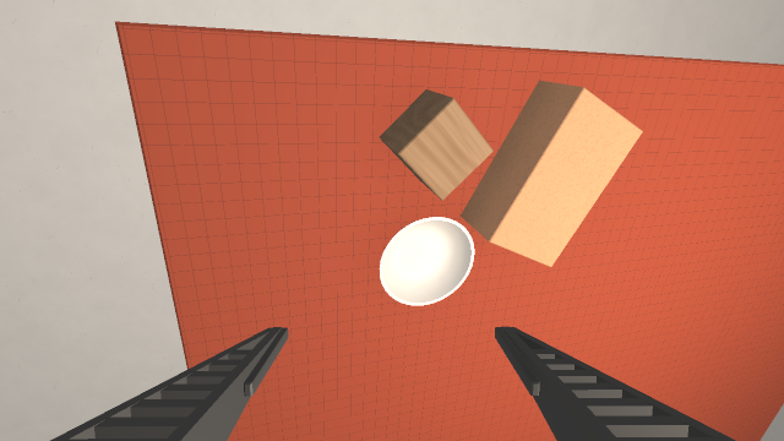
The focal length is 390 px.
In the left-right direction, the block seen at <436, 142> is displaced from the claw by 3.0 centimetres to the right.
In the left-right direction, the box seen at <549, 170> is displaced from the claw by 12.0 centimetres to the right.
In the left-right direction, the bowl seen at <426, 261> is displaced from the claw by 3.3 centimetres to the right.
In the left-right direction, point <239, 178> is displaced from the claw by 11.1 centimetres to the left.
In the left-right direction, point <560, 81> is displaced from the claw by 14.2 centimetres to the right.
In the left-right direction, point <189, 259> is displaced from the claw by 15.5 centimetres to the left.
